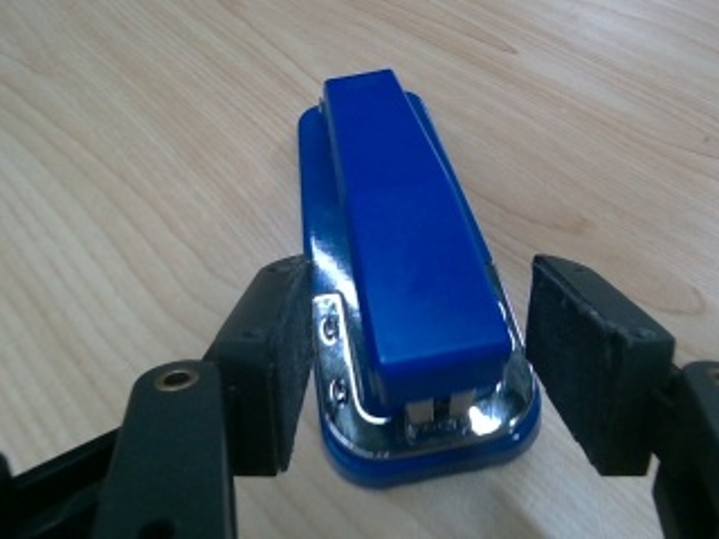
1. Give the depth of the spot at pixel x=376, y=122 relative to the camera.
Around 13.2 cm.
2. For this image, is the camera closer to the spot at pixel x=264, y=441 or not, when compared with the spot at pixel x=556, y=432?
yes
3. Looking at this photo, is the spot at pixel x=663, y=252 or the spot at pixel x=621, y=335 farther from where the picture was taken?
Looks like the spot at pixel x=663, y=252.
